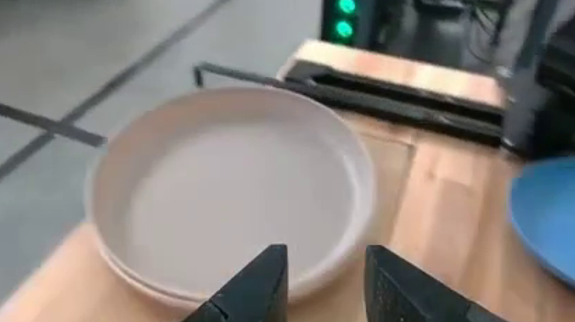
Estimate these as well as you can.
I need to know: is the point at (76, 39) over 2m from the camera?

Yes

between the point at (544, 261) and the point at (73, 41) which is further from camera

The point at (73, 41)

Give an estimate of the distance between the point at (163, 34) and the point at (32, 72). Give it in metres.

0.73m

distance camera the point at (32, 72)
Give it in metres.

2.34m

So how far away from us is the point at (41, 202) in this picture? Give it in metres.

1.67m

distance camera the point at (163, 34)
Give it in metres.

2.67m

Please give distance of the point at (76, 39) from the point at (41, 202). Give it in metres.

1.28m

